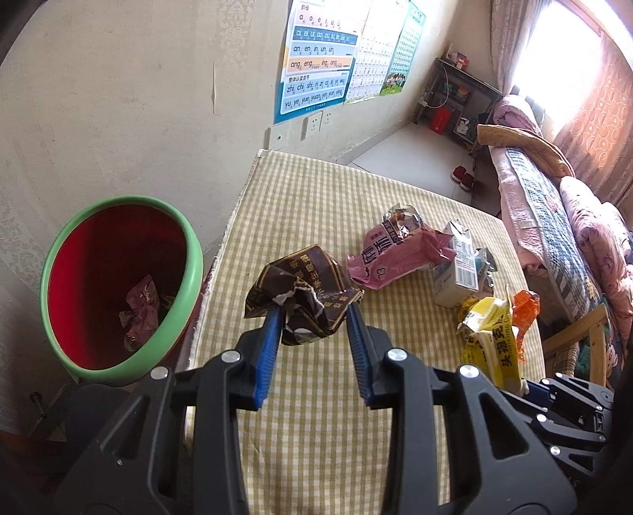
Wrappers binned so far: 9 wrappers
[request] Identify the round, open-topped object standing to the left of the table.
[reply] A waste bin
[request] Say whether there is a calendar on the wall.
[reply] Yes, there is
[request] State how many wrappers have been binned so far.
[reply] So far, 9 wrappers have been binned.
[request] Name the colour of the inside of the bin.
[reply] Red
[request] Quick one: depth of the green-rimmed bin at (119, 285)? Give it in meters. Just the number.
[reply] 0.326
